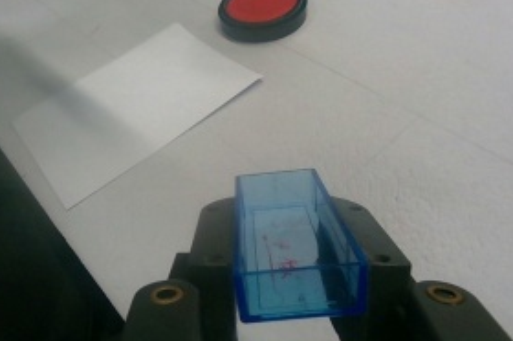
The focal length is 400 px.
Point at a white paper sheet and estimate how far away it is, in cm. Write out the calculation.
Pixel: (98, 127)
Edges: (41, 164), (213, 49)
Size in pixels = √((213 − 41)² + (164 − 49)²) = 207 px
Actual size ≈ 14.8 cm
Depth = focal length × actual size ÷ size in pixels = 400 × 14.8 ÷ 207 = 28.6 cm
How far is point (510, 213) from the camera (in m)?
0.194
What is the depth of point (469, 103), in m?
0.237
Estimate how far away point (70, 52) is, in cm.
32.8
